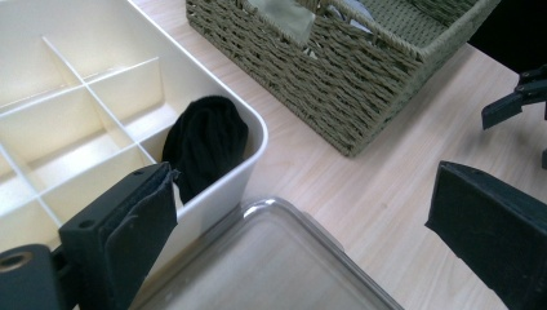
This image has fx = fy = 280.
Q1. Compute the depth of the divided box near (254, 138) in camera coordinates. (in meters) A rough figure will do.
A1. about 0.18 meters

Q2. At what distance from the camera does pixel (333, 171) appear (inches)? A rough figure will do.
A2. about 10 inches

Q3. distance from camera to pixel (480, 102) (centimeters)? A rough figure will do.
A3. about 37 centimeters

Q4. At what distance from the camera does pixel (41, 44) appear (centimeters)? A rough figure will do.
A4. about 21 centimeters

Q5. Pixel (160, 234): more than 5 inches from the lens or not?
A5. no

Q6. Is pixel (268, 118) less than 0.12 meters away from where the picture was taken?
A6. no

